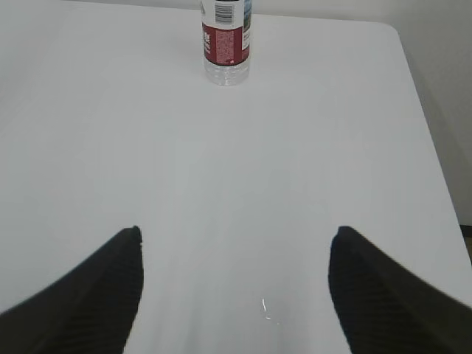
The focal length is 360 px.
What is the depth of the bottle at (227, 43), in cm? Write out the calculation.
Physical span ~ 6.0 cm
Edge pixels: (203, 43), (249, 43)
Span in the image = 249 - 203 = 46 px
Distance = focal length * physical span / span in the image = 360 * 6.0 / 46 = 47.0 cm
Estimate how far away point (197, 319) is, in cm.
31.7
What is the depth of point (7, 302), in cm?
32.1
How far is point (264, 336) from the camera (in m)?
0.310
